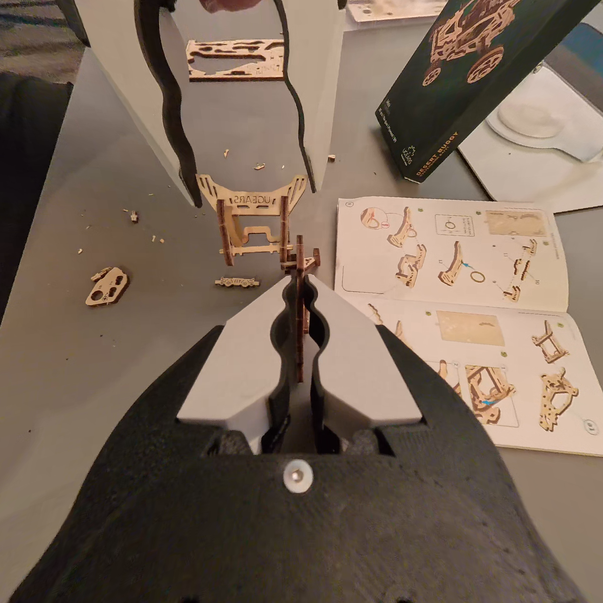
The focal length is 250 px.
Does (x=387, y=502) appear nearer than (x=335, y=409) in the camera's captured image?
Yes

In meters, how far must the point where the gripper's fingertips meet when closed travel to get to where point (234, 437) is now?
0.106

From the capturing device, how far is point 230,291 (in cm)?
18.7

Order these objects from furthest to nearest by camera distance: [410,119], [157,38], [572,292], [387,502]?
[410,119]
[572,292]
[157,38]
[387,502]

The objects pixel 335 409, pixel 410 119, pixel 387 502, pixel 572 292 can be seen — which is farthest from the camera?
pixel 410 119

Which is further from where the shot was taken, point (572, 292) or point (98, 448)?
point (572, 292)

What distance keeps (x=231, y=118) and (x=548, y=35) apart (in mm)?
256

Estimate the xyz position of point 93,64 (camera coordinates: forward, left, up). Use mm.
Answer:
(316, 260, 296)

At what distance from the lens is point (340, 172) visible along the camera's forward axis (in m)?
0.240

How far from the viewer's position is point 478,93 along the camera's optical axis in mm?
168

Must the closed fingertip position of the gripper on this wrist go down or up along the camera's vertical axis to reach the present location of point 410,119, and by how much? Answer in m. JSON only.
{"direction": "up", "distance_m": 0.140}

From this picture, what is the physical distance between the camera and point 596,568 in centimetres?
12.4

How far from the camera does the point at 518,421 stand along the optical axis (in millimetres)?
147

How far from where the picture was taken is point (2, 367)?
163 mm

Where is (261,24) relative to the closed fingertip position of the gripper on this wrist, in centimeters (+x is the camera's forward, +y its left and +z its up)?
(20.9, 5.8, 38.1)

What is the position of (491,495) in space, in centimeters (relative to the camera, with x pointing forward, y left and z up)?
(5.0, -3.8, -3.9)

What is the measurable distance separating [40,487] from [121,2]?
8.76 inches

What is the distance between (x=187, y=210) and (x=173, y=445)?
0.208 metres

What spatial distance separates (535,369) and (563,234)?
0.129m

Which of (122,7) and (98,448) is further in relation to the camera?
(98,448)

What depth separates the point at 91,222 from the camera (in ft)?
0.699

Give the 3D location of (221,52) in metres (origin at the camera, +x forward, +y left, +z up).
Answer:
(0.323, 0.102, 0.318)

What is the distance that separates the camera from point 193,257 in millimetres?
199

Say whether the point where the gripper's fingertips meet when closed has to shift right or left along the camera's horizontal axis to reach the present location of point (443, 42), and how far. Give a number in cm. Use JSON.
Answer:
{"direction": "right", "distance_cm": 10.7}

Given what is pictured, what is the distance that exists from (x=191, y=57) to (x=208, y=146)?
0.173m

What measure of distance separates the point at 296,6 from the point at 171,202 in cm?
17.9

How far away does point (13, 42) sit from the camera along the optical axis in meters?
1.718
